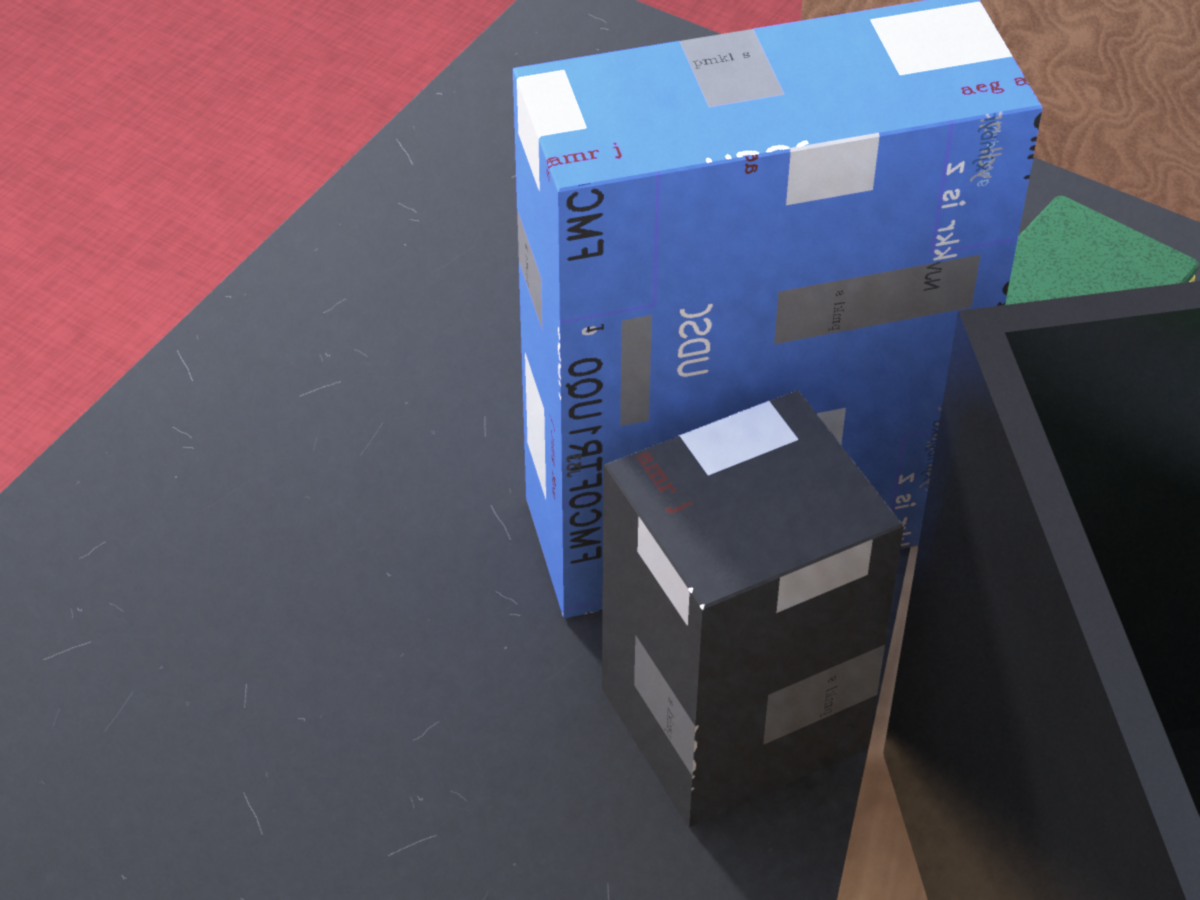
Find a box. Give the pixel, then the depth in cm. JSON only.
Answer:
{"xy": [758, 245], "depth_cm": 73.3}

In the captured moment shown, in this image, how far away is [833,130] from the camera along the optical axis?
0.711 meters

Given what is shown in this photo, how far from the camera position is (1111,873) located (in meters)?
0.578

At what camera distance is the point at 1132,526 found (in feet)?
2.368

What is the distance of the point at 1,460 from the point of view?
1733 millimetres

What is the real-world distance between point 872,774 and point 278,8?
142.8cm

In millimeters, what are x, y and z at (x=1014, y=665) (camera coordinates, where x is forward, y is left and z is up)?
(639, -114, -59)

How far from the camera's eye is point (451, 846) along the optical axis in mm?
790

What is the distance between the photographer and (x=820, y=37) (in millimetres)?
741

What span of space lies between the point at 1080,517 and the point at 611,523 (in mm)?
149

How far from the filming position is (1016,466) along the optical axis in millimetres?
613

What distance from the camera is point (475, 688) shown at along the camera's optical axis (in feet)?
2.733

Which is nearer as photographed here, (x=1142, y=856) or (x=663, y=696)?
(x=1142, y=856)

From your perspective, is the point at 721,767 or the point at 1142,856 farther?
the point at 721,767

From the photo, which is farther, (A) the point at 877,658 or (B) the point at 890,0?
(B) the point at 890,0

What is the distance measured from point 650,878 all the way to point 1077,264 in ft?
1.055

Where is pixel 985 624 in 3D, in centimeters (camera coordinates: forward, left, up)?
(66.2, -11.0, -5.0)

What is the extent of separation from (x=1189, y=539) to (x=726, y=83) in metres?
0.204
